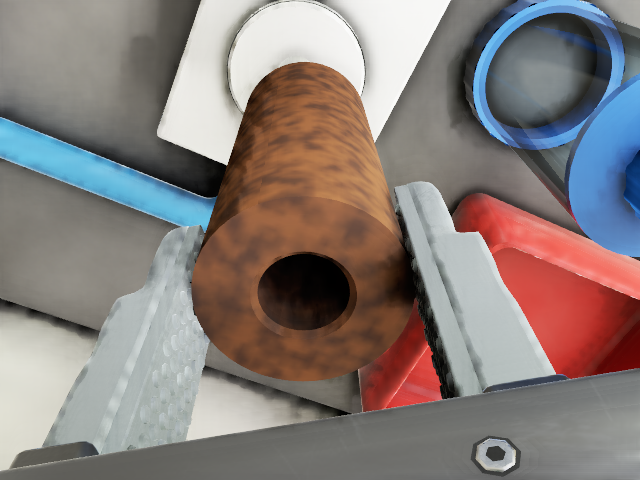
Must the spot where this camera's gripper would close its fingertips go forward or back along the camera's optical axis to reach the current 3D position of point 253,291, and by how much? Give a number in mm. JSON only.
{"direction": "back", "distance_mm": 24}

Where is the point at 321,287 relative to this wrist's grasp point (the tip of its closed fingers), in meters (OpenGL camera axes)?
(0.005, -0.013, 0.003)

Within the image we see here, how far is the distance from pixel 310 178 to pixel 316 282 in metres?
0.04

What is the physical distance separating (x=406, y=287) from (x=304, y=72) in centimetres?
11.2

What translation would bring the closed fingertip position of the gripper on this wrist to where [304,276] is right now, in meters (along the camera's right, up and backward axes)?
(0.000, -0.010, -0.003)

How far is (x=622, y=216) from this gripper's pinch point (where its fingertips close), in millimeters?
129

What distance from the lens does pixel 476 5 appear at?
31.6 cm

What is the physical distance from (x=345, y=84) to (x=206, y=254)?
117 mm

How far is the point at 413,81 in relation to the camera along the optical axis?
1.103 ft

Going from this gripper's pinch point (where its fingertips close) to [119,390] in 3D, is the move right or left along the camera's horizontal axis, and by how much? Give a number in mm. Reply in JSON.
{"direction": "left", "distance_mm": 30}

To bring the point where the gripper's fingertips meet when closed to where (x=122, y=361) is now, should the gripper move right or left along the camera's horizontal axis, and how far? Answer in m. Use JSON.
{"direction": "left", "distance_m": 0.031}

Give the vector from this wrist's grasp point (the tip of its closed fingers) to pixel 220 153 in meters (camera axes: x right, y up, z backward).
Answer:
(-0.050, 0.047, -0.161)

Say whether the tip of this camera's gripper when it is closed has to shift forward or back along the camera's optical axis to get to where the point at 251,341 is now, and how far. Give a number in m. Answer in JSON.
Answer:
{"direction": "back", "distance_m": 0.018}

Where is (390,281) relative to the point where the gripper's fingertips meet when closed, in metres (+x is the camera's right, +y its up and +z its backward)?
(0.020, -0.010, 0.025)

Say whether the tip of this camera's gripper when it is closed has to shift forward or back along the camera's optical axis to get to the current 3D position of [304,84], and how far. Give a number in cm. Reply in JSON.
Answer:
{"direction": "forward", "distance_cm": 4.3}

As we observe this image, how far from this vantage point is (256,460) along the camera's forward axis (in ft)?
0.20

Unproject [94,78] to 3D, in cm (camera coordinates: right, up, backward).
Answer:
(-13.0, 9.3, -33.2)

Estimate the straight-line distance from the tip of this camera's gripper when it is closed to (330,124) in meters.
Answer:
0.03

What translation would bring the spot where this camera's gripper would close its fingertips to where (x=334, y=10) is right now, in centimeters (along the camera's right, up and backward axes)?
(1.1, 11.1, -12.6)

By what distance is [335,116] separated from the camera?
170mm
